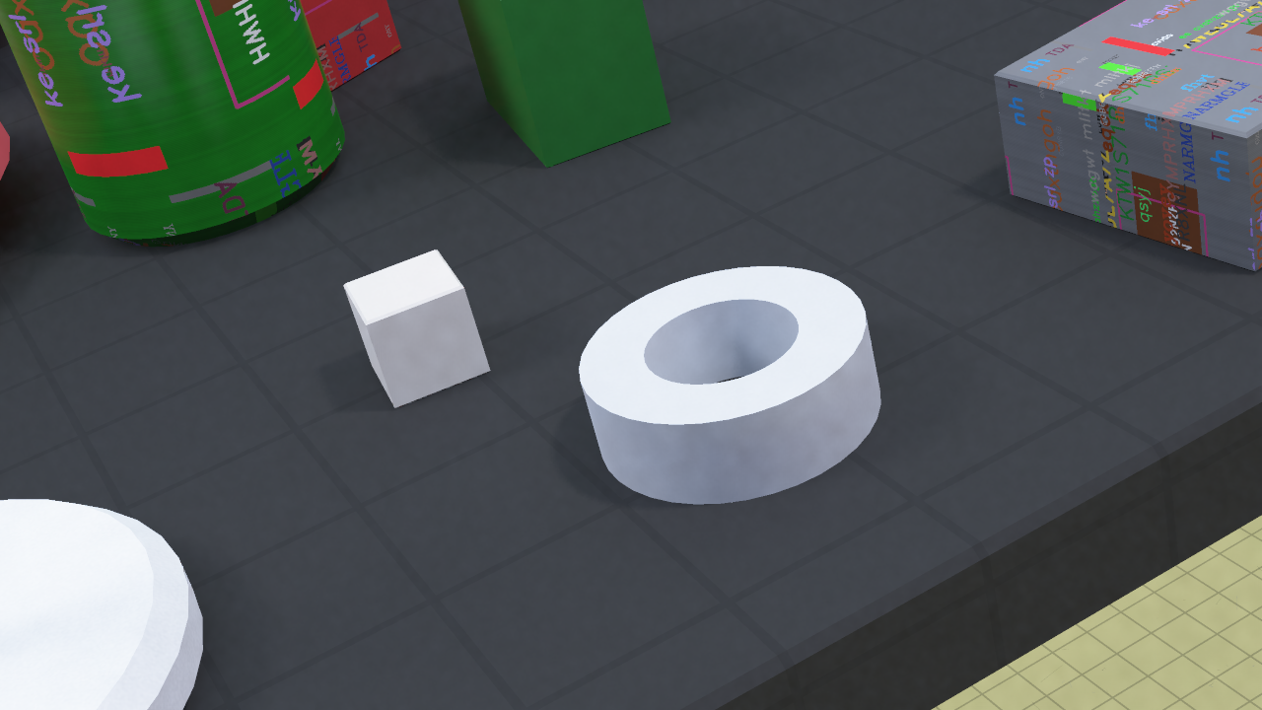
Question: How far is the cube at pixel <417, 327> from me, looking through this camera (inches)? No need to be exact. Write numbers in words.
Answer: Sixteen inches

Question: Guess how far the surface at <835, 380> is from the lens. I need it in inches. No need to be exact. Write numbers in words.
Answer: Fourteen inches

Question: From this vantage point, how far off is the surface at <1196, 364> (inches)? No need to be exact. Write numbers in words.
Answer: Fourteen inches

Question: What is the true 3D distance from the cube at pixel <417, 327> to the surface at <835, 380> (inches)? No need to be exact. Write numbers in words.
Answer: Four inches

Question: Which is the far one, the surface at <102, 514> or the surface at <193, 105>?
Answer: The surface at <193, 105>

